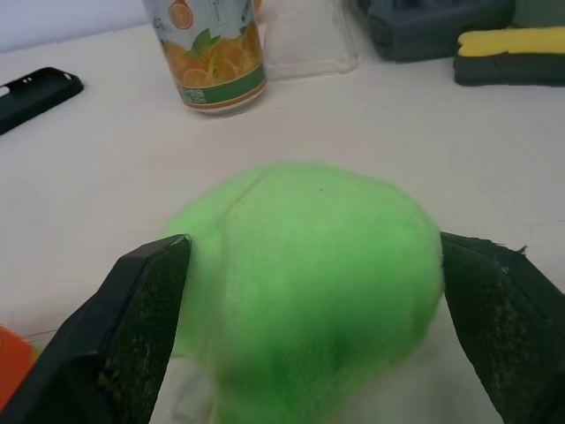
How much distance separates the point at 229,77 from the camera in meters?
0.235

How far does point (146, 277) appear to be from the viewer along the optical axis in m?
0.072

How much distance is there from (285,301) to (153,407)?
1.39 inches

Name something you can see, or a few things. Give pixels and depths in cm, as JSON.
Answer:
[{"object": "orange-printed drink can", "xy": [207, 49], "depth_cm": 22.2}, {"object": "fuzzy green ball", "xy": [305, 274], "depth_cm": 8.2}, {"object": "black phone", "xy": [34, 88], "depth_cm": 33.0}]

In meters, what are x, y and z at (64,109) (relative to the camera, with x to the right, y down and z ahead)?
(-0.201, -0.096, 0.316)

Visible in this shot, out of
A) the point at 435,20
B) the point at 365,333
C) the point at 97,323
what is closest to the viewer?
the point at 97,323

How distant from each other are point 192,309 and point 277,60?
25.5 cm

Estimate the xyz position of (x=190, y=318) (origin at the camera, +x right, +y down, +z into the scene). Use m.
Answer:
(-0.027, 0.031, 0.103)

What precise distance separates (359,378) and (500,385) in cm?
3.0

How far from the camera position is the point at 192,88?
0.243m

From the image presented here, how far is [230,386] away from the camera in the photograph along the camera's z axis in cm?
8.3

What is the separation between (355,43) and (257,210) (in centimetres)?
26.0

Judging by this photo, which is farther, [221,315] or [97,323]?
[221,315]

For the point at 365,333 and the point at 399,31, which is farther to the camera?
the point at 399,31

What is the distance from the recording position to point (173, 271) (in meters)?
0.090

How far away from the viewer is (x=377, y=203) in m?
0.091

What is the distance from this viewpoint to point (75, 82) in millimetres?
326

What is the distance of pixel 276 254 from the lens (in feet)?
0.282
